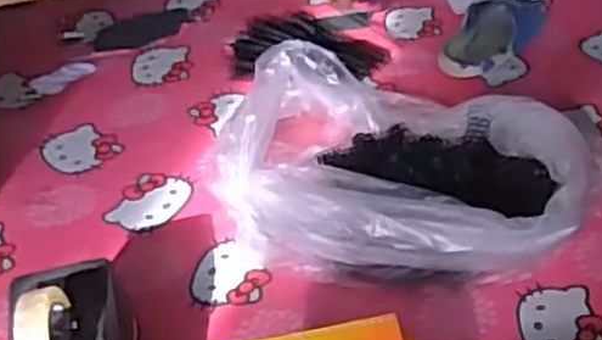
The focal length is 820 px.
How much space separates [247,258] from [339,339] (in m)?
0.251

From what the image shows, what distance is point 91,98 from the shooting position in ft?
3.475

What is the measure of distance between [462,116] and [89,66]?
516 millimetres

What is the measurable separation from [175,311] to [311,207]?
160 millimetres

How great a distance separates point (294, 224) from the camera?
738 millimetres

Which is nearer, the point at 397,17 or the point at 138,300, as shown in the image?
the point at 138,300

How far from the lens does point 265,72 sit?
0.836m

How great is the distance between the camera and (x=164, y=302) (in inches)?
30.39

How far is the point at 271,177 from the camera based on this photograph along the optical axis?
0.757 metres

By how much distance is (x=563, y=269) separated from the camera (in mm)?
732

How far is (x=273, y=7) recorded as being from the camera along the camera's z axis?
1164 millimetres

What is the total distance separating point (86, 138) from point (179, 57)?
0.174m

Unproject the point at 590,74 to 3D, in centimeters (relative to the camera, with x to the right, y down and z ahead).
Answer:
(35.2, -11.7, 96.6)

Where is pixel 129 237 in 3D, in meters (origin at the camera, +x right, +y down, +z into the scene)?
(-0.165, 0.067, 0.854)

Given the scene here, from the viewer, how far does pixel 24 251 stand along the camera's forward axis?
861 mm

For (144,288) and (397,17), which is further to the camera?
(397,17)

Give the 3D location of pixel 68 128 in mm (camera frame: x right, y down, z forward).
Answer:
(-262, -47, 1013)

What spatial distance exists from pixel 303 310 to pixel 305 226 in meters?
0.076

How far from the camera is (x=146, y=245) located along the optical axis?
837mm

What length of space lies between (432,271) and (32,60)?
0.652 meters
